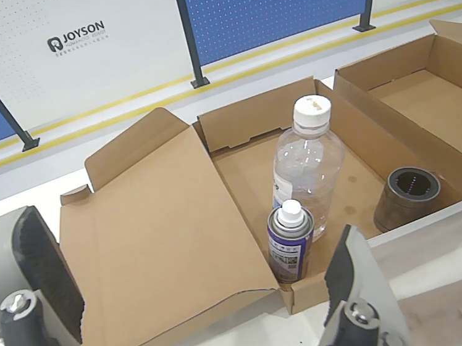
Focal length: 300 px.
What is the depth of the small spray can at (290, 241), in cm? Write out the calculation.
Physical size ≈ 4.2 cm
Edge pixels: (268, 241), (312, 241)
Apparent size = 312 - 268 = 44 px
Depth = focal length * physical size / apparent size = 300 * 4.2 / 44 = 28.6 cm
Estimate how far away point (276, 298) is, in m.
0.337
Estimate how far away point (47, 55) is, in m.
2.027
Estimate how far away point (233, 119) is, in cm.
48.3
